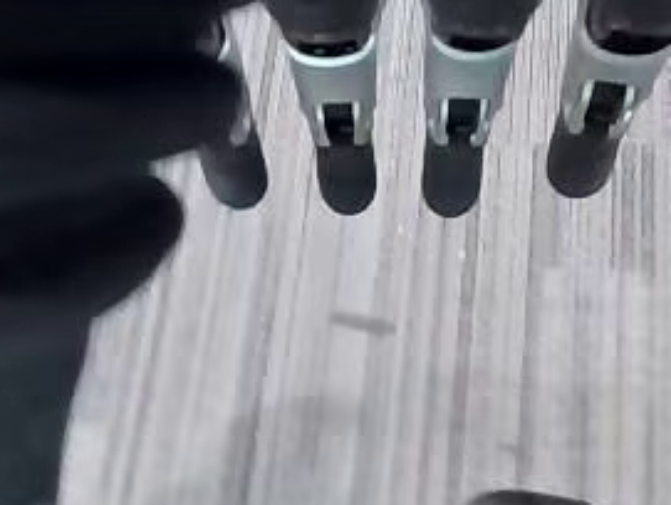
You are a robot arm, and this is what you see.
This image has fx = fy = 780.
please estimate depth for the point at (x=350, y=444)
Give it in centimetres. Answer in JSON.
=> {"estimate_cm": 57.9}
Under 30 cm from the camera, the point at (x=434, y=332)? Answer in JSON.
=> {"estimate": false}
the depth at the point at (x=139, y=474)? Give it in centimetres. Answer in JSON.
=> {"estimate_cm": 61.0}
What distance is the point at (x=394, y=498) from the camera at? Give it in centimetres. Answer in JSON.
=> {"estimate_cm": 56.3}
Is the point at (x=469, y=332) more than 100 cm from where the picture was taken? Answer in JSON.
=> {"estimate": false}
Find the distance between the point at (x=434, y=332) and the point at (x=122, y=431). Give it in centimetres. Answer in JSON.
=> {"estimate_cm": 26.0}
